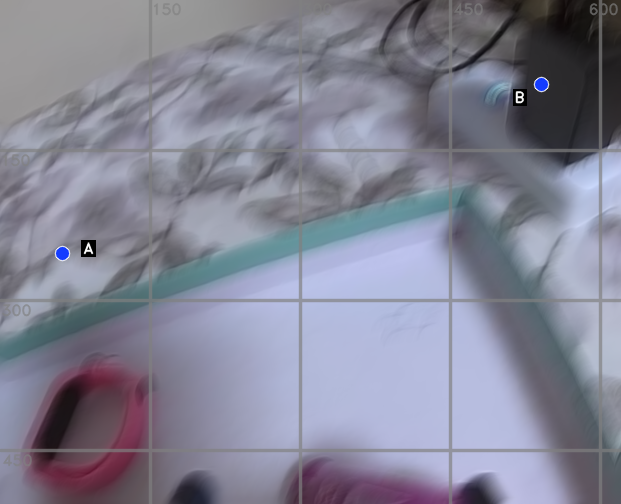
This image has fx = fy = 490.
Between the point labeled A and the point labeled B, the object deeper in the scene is the point labeled A.
